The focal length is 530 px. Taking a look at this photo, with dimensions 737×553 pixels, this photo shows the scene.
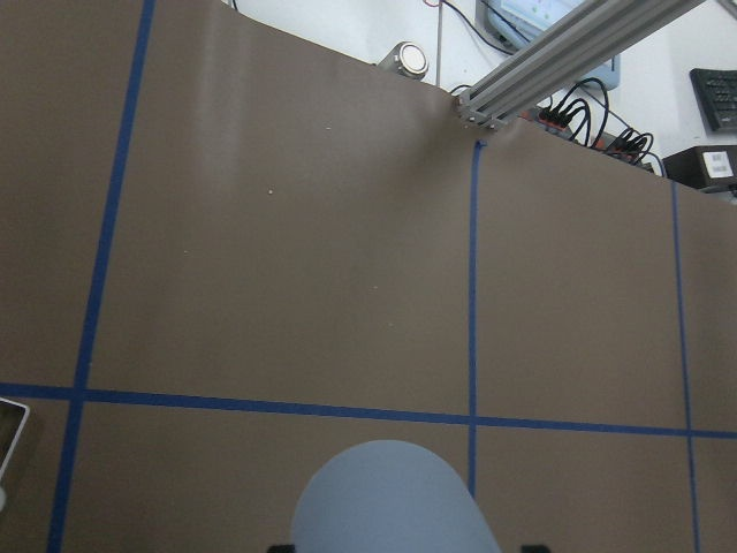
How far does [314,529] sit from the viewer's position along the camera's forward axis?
17.5 centimetres

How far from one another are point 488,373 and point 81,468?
0.429m

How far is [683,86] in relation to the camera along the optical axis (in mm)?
1114

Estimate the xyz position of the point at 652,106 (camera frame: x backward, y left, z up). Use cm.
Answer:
(-104.6, -55.7, 33.8)

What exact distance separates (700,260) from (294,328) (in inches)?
27.67

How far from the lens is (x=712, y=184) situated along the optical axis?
991 millimetres

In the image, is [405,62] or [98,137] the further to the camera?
[405,62]

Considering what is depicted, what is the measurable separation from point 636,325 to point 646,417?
12.9cm

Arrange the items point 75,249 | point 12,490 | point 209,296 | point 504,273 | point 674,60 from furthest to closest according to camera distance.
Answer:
point 674,60, point 504,273, point 209,296, point 75,249, point 12,490

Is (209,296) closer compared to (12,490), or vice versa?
(12,490)

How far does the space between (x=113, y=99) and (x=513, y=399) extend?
0.536 metres

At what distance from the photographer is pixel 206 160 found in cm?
52.2

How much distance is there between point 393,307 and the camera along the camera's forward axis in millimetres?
590

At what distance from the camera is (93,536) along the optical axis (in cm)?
43.0

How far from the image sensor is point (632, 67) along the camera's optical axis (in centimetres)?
103.9

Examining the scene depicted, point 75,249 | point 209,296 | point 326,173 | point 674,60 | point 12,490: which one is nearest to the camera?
point 12,490

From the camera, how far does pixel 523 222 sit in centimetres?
70.0

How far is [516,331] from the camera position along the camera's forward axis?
0.665 metres

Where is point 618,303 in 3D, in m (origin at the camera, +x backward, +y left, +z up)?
(-0.758, -0.355, -0.035)

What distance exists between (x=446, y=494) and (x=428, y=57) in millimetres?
730

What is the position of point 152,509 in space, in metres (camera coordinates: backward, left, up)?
(-0.452, 0.183, -0.196)

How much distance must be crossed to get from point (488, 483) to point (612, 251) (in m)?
0.382
